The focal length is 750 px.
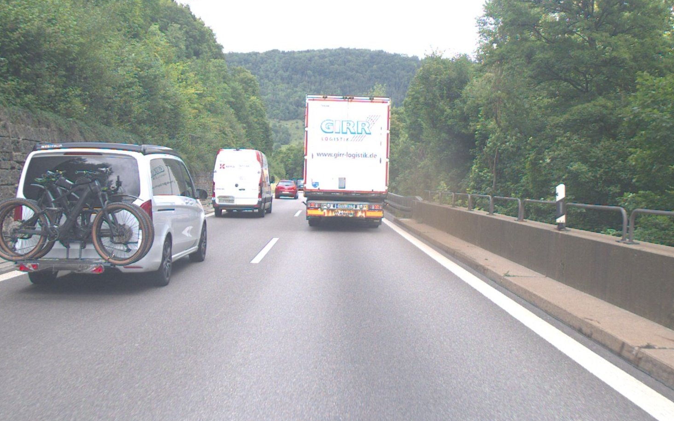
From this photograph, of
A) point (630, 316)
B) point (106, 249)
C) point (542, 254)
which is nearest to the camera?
point (630, 316)

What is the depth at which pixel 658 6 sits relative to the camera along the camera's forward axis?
25162 millimetres

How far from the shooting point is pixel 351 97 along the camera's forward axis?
2168 centimetres

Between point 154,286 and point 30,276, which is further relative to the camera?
point 154,286

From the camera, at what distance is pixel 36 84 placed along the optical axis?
17086mm

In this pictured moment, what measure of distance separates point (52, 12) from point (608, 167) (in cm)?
1598

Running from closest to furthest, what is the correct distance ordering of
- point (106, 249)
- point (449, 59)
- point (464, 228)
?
point (106, 249) → point (464, 228) → point (449, 59)

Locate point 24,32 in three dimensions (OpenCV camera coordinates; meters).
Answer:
(-6.75, -3.69, 16.10)

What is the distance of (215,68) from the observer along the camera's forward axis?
5351cm

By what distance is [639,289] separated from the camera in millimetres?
8252

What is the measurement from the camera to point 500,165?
3794 cm

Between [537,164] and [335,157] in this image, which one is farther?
[537,164]

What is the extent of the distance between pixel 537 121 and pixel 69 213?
1203 inches

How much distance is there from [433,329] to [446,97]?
4358cm

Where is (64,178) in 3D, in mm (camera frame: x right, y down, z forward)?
(-2931, -329, 8055)

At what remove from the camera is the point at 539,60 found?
24447 millimetres

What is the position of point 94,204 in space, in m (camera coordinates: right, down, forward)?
(-2.78, -0.07, 8.61)

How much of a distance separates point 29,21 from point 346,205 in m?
9.84

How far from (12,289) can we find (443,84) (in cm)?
4344

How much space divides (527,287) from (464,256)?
15.0 ft

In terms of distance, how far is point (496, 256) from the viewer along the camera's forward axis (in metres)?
14.3

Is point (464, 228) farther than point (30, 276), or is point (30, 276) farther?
point (464, 228)

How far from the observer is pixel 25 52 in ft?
54.3
